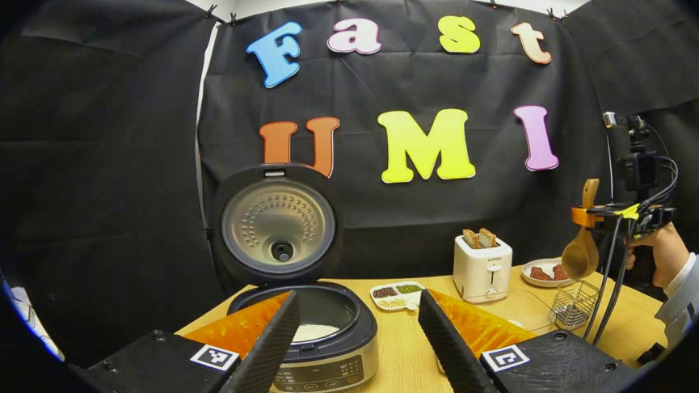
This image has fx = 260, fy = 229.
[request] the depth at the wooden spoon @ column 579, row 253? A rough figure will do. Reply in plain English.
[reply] Roughly 12 inches from the viewpoint.
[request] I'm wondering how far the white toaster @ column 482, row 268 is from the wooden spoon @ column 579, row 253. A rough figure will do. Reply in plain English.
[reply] Around 10 inches.
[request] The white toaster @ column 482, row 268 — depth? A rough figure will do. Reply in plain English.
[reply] 21 inches, roughly.
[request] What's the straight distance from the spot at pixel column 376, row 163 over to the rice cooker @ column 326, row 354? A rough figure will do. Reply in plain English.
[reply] I get 30 inches.
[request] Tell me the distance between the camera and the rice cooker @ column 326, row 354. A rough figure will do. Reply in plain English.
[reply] The rice cooker @ column 326, row 354 sits about 10 inches away.
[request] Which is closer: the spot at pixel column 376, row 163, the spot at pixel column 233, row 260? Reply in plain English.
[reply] Pretty sure it's the spot at pixel column 233, row 260.
